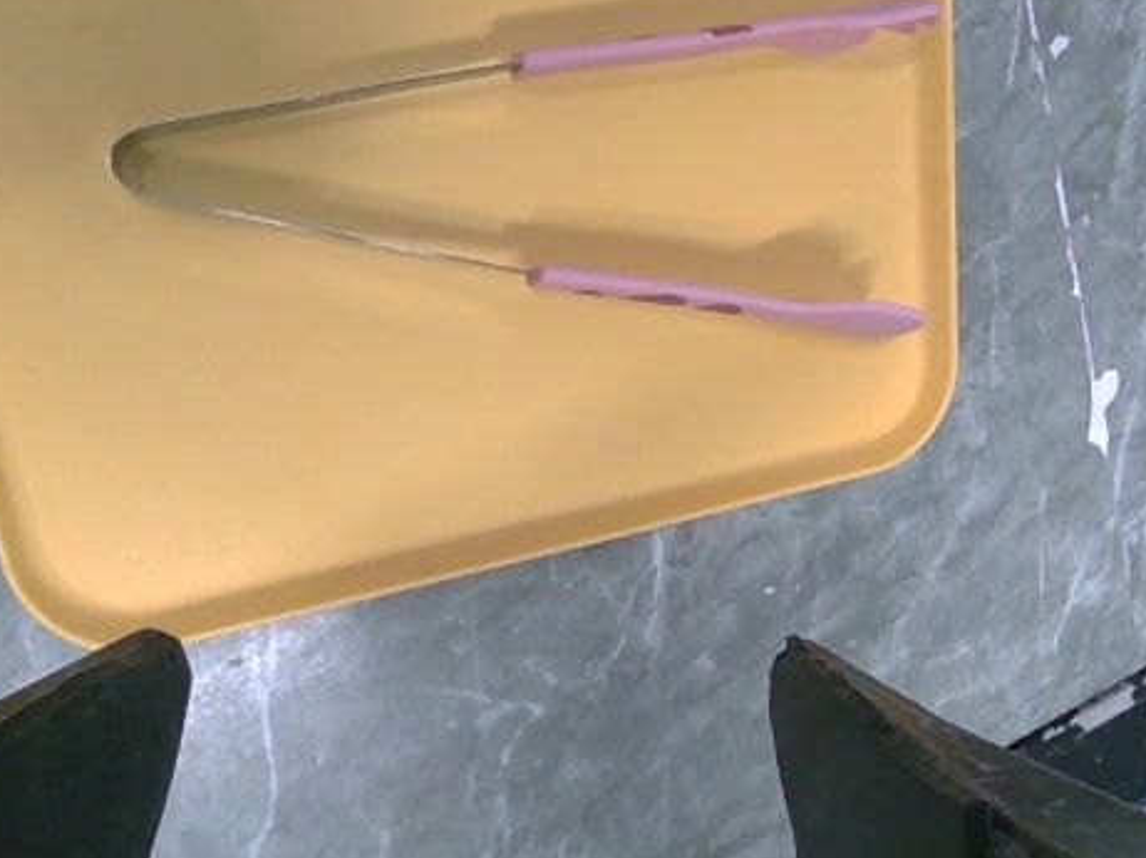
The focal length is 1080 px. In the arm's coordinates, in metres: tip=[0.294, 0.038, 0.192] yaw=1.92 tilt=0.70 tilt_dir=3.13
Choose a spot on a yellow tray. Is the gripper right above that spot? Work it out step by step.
Yellow tray: at (296, 422)
Where the gripper would land: (322, 444)
Gap right in the image ~ -0.007 m
Gap up in the image ~ 0.007 m
Image right, in the arm's axes = (cos(yaw), sin(yaw)) = (cos(1.92), sin(1.92)) = (-0.342, 0.940)
Image up, in the arm's axes = (-sin(yaw), cos(yaw)) = (-0.940, -0.342)
Move = gap right * image right + gap up * image up = -0.007 * (-0.342, 0.940) + 0.007 * (-0.940, -0.342) = (-0.004, -0.009) m
New position = tip + move = (0.294, 0.038) + (-0.004, -0.009) = (0.290, 0.029) m
Distance to move = sqrt((-0.004)**2 + (-0.009)**2) = 0.010 m
Lined up (within 0.02 m)? 0.010 < 0.02, so yes
